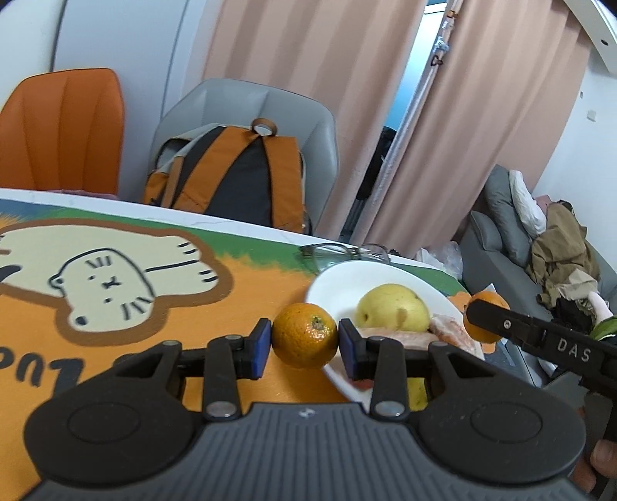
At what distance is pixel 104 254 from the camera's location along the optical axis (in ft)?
0.842

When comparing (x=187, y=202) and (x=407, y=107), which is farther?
(x=407, y=107)

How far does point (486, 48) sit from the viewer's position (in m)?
1.035

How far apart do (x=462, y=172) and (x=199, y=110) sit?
1579 millimetres

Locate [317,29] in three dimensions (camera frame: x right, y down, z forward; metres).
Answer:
(0.054, -1.033, 0.999)

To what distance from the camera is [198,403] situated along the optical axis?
0.584 ft

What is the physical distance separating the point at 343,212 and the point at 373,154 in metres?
0.376

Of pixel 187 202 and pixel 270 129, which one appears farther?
pixel 270 129

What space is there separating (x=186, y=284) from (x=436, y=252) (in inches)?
78.47

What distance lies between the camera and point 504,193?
5.395 ft

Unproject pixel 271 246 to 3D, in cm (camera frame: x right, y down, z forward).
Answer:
(-4.4, -1.3, 36.4)

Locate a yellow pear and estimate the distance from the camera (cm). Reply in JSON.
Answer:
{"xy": [391, 308], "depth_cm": 24.4}

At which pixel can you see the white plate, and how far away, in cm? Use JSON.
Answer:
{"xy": [336, 279], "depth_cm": 29.1}

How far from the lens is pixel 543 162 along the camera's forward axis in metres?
1.650

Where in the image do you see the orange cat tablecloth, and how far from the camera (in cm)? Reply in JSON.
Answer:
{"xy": [116, 278], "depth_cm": 24.1}

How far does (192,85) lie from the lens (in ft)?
2.875

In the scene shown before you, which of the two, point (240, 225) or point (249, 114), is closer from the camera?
point (240, 225)

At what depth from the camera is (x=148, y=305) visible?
233 mm

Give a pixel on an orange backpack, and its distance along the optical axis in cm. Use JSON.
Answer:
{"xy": [231, 174], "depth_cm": 56.4}

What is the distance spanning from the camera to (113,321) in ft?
0.671

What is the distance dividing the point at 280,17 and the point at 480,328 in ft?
4.521
